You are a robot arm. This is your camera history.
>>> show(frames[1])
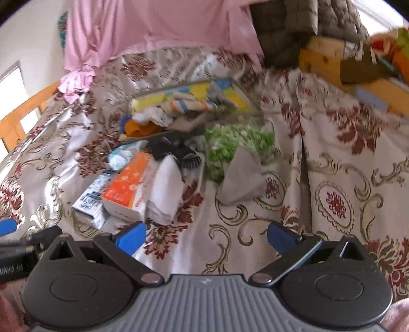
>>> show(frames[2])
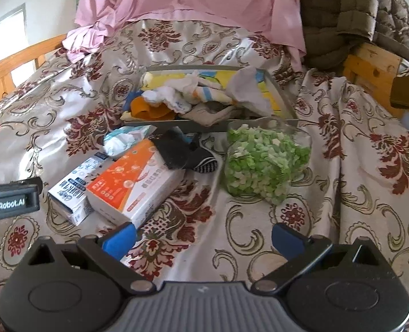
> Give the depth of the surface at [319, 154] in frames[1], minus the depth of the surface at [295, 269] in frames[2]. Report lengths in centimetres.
23.5 centimeters
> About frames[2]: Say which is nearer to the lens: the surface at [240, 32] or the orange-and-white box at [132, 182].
the orange-and-white box at [132, 182]
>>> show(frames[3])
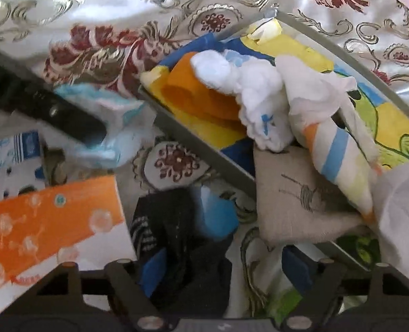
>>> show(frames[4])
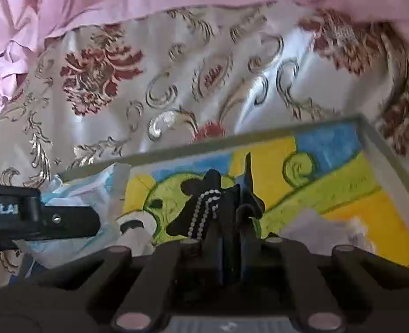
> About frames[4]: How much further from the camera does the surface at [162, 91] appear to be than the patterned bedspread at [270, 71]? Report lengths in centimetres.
5.6 centimeters
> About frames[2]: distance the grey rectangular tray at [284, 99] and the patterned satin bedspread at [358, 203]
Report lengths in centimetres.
31.7 centimeters
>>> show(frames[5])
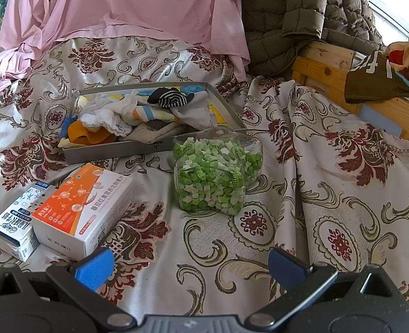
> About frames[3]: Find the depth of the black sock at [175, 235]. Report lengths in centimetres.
13.8 centimeters
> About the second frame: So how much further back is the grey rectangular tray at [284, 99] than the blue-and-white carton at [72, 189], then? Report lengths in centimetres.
23.0 centimeters
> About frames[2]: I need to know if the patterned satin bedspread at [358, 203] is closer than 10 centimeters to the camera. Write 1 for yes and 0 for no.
0
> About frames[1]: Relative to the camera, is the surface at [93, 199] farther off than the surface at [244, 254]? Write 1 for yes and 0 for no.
1
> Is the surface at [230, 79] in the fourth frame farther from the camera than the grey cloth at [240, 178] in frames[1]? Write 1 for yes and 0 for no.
1
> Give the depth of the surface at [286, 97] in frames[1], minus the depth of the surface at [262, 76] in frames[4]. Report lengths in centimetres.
10.3 centimeters
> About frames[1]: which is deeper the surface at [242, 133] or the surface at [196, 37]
the surface at [196, 37]
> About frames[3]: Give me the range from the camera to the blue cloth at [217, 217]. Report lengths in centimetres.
16.6 centimeters
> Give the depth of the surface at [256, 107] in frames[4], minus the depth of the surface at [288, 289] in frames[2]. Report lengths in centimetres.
30.6 centimeters
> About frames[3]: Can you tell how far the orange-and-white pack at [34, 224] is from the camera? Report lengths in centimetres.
11.9 centimeters
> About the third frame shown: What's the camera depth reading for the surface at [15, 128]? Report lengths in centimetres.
16.0 centimeters
